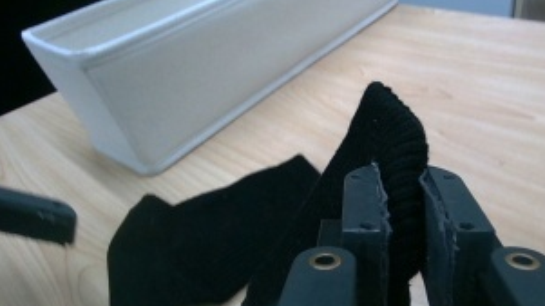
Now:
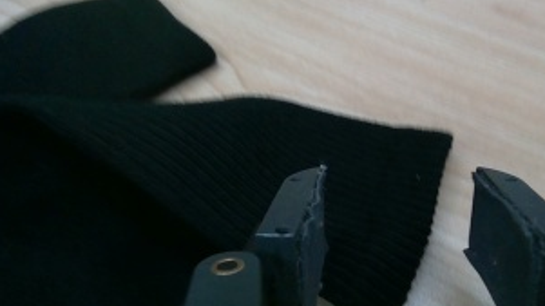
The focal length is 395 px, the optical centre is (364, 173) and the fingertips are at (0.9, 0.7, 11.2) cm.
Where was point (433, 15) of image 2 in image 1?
[510, 177]
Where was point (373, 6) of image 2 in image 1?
[465, 170]
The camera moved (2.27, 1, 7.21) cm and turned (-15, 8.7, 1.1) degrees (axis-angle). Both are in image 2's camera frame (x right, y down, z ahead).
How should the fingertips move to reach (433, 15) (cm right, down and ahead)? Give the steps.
In image 1: (510, 177)
Lens distortion: small
Corrected for the turn = (510, 177) rotated by (15, -8.7, -1.1) degrees = (447, 71)
Parallax in y = 71 - 15 = 56 px
Pixels from centre = 71 - 173 = -102 px
Depth = (focal length * move down - pixels from centre * move ahead) / parallax = (395 * 1 - (-102) * 7.21) / 56 = (395 - (-735.42)) / 56 = 1130.42 / 56 = 20.2 cm
Right of the camera = (x - centre x) * depth / focal length = (433 - 364) * 20.2 / 395 = 3.5 cm
Down from the camera = (y - centre y) * depth / focal length = (15 - 173) * 20.2 / 395 = -8.1 cm
Offset = (right, down, depth) - fingertips = (3.5, -8.1, 20.2) - (0.9, 0.7, 11.2) = (2.6, -8.8, 9.0) cm
Between the fingers? no
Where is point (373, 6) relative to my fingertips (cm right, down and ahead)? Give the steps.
In image 1: (465, 170)
Lens distortion: small
Corrected for the turn = (465, 170) rotated by (15, -8.7, -1.1) degrees = (404, 64)
Parallax in y = 64 - 6 = 58 px
Pixels from centre = 64 - 173 = -109 px
Depth = (focal length * move down - pixels from centre * move ahead) / parallax = (395 * 1 - (-109) * 7.21) / 58 = (395 - (-785.89)) / 58 = 1180.89 / 58 = 20.4 cm
Right of the camera = (x - centre x) * depth / focal length = (373 - 364) * 20.4 / 395 = 0.5 cm
Down from the camera = (y - centre y) * depth / focal length = (6 - 173) * 20.4 / 395 = -8.6 cm
Offset = (right, down, depth) - fingertips = (0.5, -8.6, 20.4) - (0.9, 0.7, 11.2) = (-0.4, -9.3, 9.2) cm
Between the fingers? no
